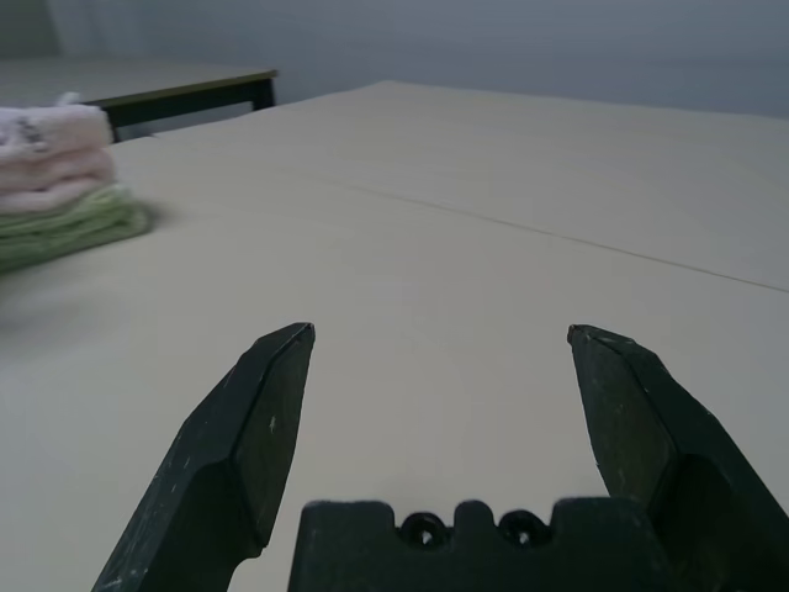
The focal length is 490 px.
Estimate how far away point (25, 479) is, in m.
0.201
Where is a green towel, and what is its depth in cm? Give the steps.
Location: (105, 216)
Opposite edges: (64, 207), (76, 250)
Size in pixels = sqrt((76 - 64)**2 + (250 - 207)**2) = 45 px
True size ~ 3.5 cm
Distance = focal length * true size / size in pixels = 490 * 3.5 / 45 = 38.1 cm
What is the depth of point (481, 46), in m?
1.144
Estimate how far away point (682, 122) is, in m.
0.773
